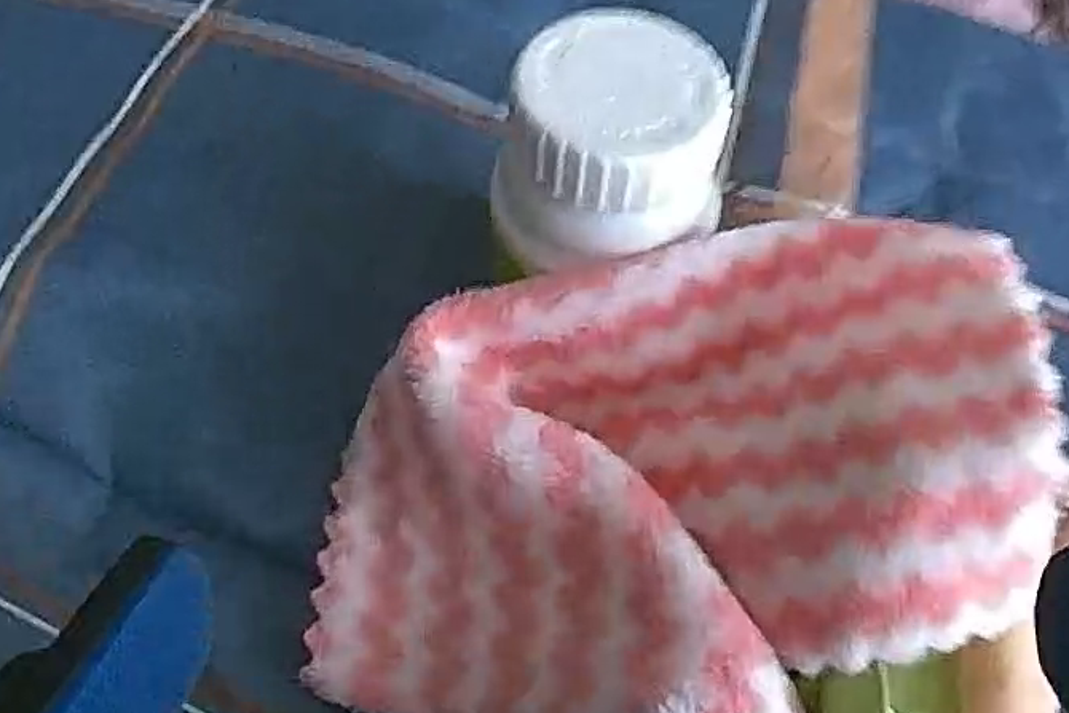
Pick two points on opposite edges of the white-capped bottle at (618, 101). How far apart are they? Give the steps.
Real size ~ 6.0 cm
Edges: (596, 261), (632, 8)
Apparent size = sqrt((632 - 596)**2 + (261 - 8)**2) = 256 px
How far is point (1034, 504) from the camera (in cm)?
18.8
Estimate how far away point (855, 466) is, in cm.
19.6
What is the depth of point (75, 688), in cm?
7.4
